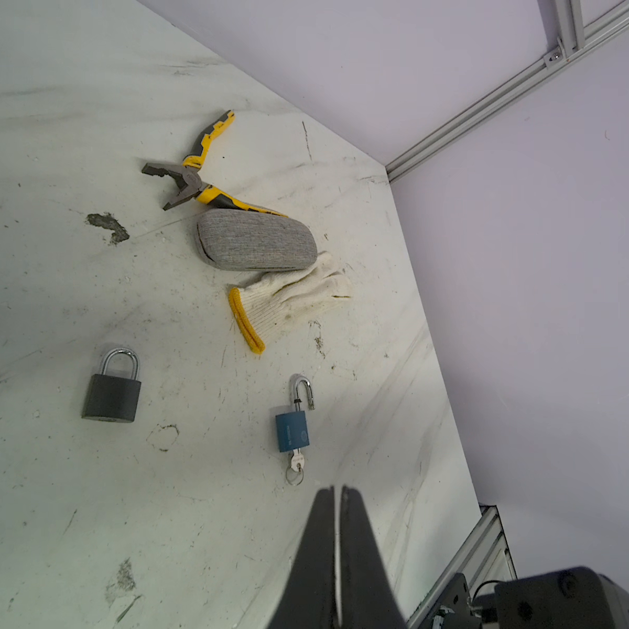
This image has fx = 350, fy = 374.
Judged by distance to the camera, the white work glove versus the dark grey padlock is farther.
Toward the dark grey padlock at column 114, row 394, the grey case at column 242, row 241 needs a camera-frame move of 63 mm left, 121 mm down and 105 mm back.
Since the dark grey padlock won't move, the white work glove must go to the left in the image to meet it.
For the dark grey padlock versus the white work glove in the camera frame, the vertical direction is down.
